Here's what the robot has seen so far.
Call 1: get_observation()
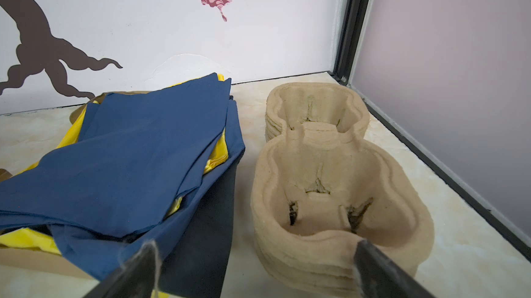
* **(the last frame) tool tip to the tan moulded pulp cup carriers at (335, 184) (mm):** 114
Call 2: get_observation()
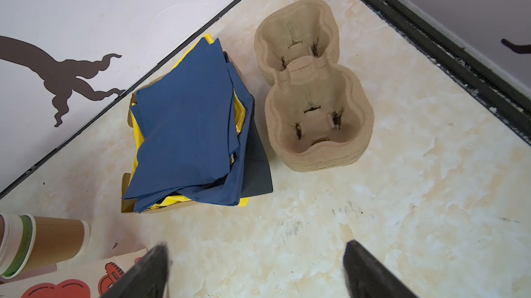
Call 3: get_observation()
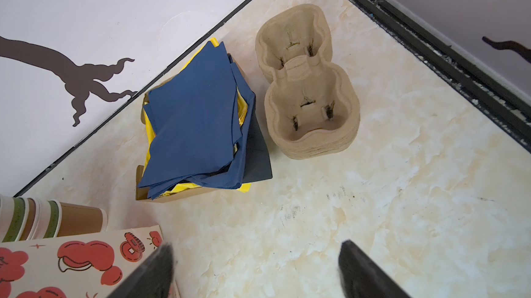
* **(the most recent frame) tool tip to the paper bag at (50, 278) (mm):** 252
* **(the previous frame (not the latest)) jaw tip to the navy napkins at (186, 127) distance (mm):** 264
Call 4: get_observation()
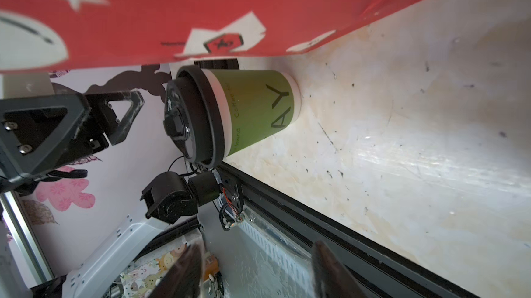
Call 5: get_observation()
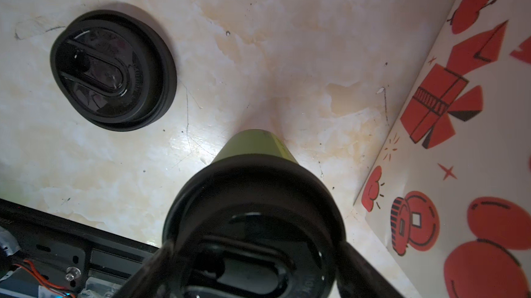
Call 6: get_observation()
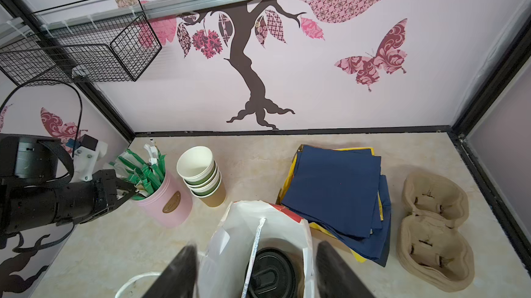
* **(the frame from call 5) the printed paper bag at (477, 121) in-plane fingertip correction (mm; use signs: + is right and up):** +121, +44
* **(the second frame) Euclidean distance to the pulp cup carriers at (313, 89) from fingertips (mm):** 198
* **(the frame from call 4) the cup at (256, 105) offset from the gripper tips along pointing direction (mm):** 111
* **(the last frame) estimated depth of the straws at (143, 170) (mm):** 454
